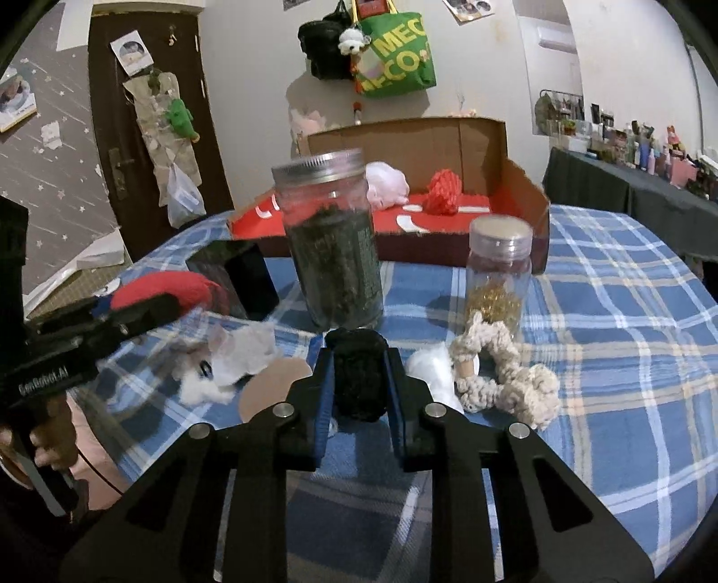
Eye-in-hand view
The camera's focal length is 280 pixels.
Find the distance between the spot at pixel (424, 408) and the camera. In centimetres, please. Reply in plain English. Answer: Roughly 7.6 centimeters from the viewpoint.
distance camera the spot at pixel (433, 201)
In centimetres, please. Reply in plain English. Answer: I'd estimate 37.1 centimeters.
In terms of distance from the camera, by what margin does the spot at pixel (287, 134) exceed the spot at pixel (565, 334)? In centimetres, please. Reply in plain English. Answer: 114.0 centimeters farther.
How much distance separates the camera from the spot at pixel (467, 60)? In centimetres, please. Reply in plain English. Answer: Depth: 83.7 centimeters.
How much distance separates the camera from the spot at pixel (153, 400)? In centimetres, please. Reply in plain English. Answer: Roughly 16.2 centimeters.
Could you estimate how far the spot at pixel (439, 426) is from the camera? In centimetres, please. Reply in plain English. Answer: It's 6.9 centimeters away.
